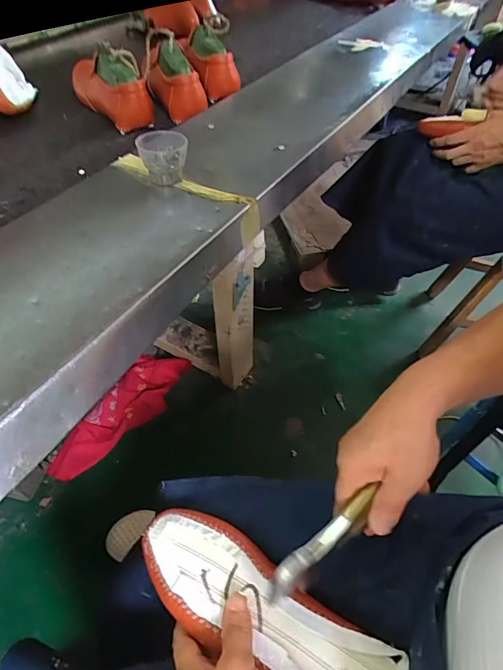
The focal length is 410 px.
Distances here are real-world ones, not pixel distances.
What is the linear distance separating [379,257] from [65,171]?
0.647 meters

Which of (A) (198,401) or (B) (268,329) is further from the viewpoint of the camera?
(B) (268,329)

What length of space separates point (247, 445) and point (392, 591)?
0.730 metres

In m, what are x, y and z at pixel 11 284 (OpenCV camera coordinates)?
(-0.248, -0.053, 0.427)

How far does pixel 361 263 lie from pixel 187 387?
0.554 metres

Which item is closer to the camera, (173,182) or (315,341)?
(173,182)

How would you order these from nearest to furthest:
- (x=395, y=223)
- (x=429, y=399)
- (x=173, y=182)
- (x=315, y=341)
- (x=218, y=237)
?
1. (x=429, y=399)
2. (x=218, y=237)
3. (x=173, y=182)
4. (x=395, y=223)
5. (x=315, y=341)

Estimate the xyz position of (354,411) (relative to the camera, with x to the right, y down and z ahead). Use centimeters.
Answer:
(27.8, 20.6, 111.0)

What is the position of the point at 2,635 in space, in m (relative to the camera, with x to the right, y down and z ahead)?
(-0.481, 0.581, 0.798)

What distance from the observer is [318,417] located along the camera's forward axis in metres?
1.105

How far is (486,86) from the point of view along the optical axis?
85.2 centimetres

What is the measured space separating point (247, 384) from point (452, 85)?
224.6cm

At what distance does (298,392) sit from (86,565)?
2.096 ft

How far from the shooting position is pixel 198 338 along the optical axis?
1.164 meters

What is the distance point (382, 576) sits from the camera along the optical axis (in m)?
0.366

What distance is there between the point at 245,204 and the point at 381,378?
2.661 feet

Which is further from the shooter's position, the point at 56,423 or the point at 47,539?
the point at 47,539

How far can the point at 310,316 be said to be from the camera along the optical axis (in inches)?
52.60

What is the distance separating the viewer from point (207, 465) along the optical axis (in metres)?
1.048

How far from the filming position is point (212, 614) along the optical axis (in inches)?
13.84

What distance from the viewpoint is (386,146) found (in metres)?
0.981

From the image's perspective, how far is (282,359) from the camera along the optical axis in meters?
1.208

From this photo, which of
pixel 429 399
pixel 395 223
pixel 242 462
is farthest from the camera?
pixel 242 462
